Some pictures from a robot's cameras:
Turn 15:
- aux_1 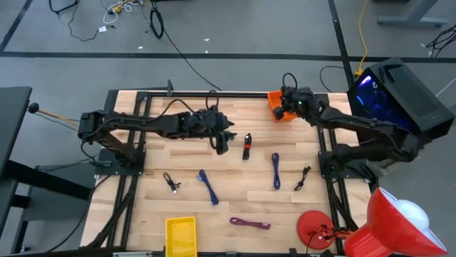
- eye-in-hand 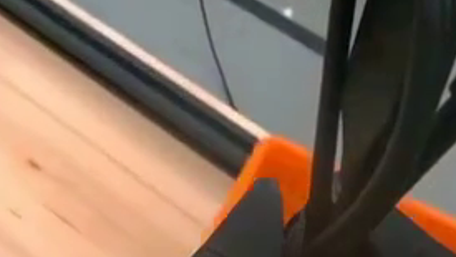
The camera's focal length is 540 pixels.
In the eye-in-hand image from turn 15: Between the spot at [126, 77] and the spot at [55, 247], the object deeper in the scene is the spot at [126, 77].
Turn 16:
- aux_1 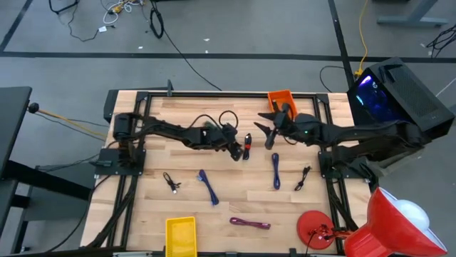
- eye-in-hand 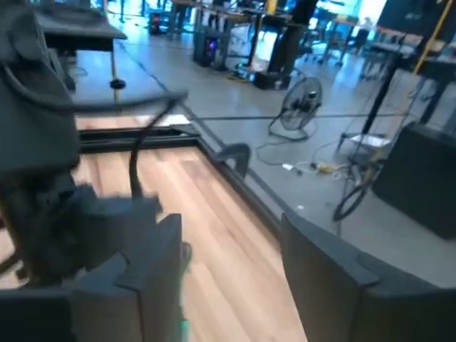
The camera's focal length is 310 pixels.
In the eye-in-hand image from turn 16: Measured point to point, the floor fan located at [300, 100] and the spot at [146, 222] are 3.045 meters apart.
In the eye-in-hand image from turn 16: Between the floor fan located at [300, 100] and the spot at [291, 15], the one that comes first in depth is the floor fan located at [300, 100].
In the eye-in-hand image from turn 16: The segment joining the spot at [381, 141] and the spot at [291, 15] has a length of 2.318 meters.
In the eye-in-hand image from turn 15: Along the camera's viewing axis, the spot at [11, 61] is 0.335 meters out.
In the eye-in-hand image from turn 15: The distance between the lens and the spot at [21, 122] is 0.311 meters.
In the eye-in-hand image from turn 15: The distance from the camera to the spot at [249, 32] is 1.632 meters.
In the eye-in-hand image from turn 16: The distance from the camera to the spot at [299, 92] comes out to 3.066 meters.
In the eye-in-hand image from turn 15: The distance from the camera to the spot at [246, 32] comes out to 1.631 meters.
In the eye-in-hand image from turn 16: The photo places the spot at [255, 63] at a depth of 4.772 meters.
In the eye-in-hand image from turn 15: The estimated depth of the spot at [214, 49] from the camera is 1.568 meters.
